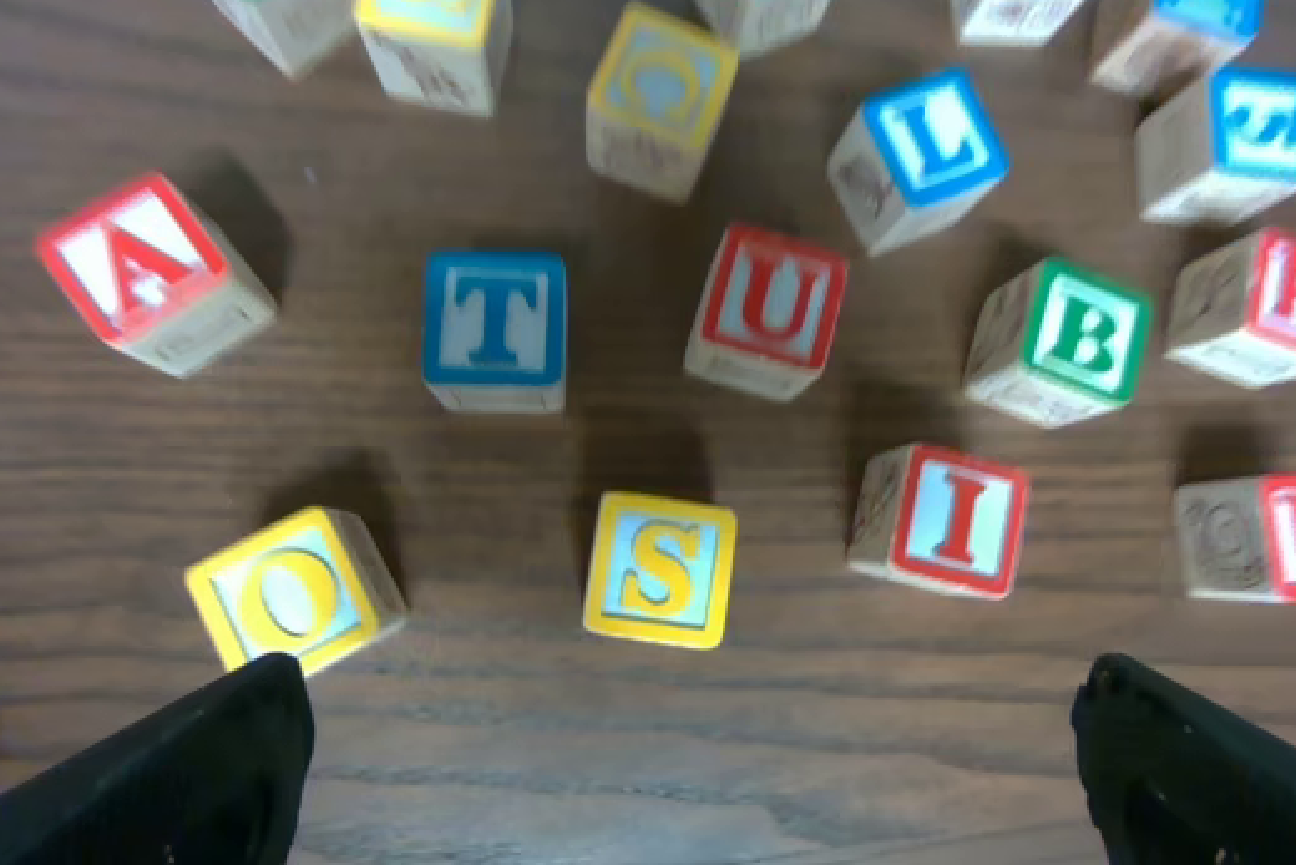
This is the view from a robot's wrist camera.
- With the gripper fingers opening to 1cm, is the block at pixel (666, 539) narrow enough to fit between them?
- no
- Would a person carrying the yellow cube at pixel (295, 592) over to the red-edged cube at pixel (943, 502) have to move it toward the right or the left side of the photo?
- right
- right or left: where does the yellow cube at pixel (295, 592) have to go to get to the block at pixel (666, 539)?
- right
